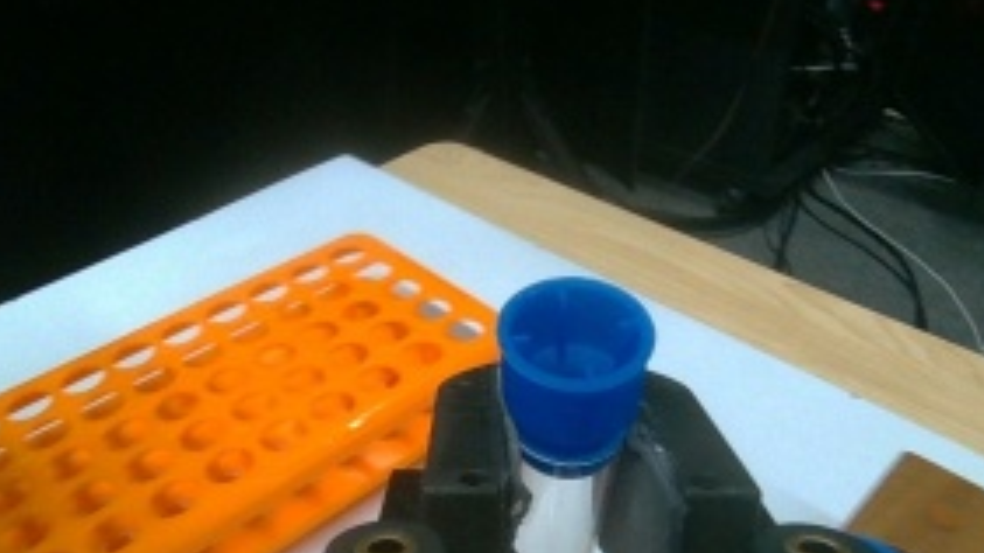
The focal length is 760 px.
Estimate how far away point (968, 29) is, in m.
1.495
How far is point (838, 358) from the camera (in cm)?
40.7
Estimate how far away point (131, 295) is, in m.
0.450
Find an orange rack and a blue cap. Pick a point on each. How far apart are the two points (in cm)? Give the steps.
Orange rack: at (131, 477), depth ~ 28.2 cm
Blue cap: at (572, 323), depth ~ 7.1 cm
Gap in the image plane ~ 14.4 cm
Depth gap = 28.2 - 7.1 = 21.1 cm
Total distance = sqrt(gap in the image plane**2 + depth gap**2) = sqrt(14.4**2 + 21.1**2) = 25.5 cm
